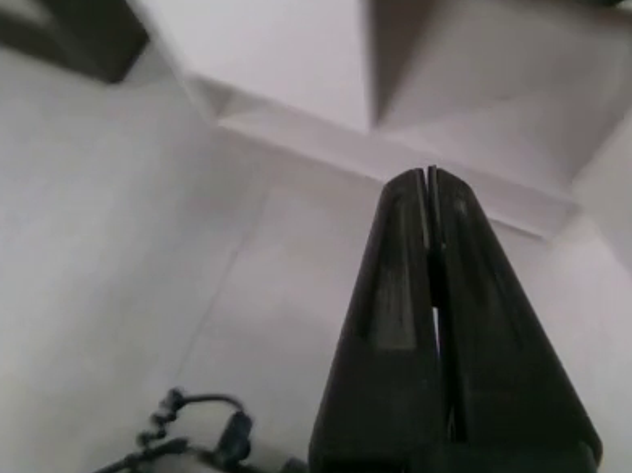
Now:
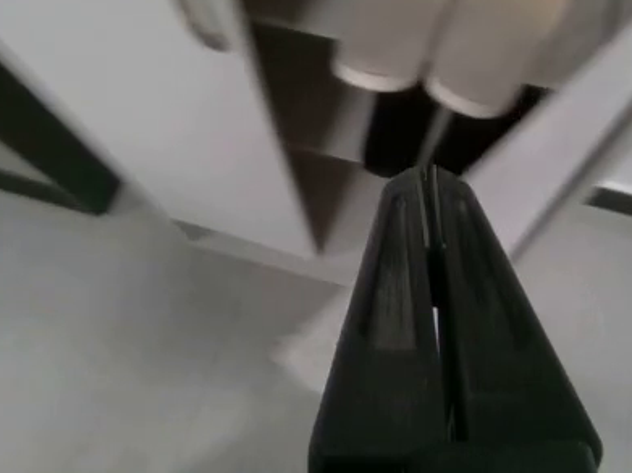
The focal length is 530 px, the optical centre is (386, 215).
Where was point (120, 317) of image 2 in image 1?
[125, 199]
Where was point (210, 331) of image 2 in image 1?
[228, 225]
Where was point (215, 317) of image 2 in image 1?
[236, 209]
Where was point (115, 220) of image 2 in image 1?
[133, 92]
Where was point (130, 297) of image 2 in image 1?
[139, 178]
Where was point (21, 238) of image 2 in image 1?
[25, 103]
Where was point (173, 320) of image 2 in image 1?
[186, 208]
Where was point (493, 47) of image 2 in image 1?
out of view
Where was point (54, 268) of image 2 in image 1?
[57, 139]
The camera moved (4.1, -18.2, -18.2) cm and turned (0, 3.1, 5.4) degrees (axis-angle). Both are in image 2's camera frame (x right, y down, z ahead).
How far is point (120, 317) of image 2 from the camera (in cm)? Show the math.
Same point in image 1: (125, 199)
Lens distortion: small
Corrected for the turn = (125, 199) rotated by (0, -3.1, -5.4) degrees = (88, 225)
Parallax in y = 225 - 317 = -92 px
Pixels from centre = 225 - 215 = 10 px
Depth = (focal length × move down - pixels from centre × move ahead) / parallax = (530 × (-18.2) - 10 × (-18.2)) / (-92) = (-9646 - (-182)) / (-92) = -9464 / (-92) = 102.9 cm
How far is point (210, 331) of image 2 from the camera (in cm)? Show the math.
Same point in image 1: (228, 225)
Lens distortion: small
Corrected for the turn = (228, 225) rotated by (0, -3.1, -5.4) degrees = (198, 242)
Parallax in y = 242 - 331 = -89 px
Pixels from centre = 242 - 215 = 27 px
Depth = (focal length × move down - pixels from centre × move ahead) / parallax = (530 × (-18.2) - 27 × (-18.2)) / (-89) = (-9646 - (-491.4)) / (-89) = -9154.6 / (-89) = 102.9 cm
